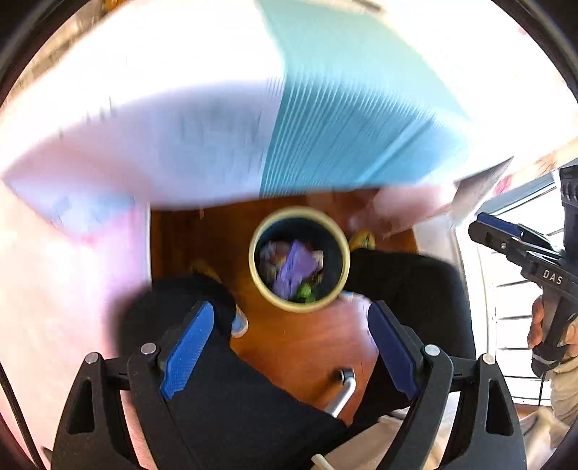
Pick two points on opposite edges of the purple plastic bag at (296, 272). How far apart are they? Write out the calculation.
Actual size ≈ 7.0 cm
Edge pixels: (282, 265), (306, 278)
Size in pixels = √((306 − 282)² + (278 − 265)²) = 27 px
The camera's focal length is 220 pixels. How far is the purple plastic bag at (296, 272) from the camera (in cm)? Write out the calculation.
Depth = focal length × actual size / size in pixels = 220 × 7.0 / 27 = 57.0 cm
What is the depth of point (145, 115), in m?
0.095
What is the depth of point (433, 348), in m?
0.067
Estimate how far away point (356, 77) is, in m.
0.117
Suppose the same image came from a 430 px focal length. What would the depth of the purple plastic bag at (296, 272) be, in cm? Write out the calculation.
Depth = focal length × actual size / size in pixels = 430 × 7.0 / 27 = 111.5 cm
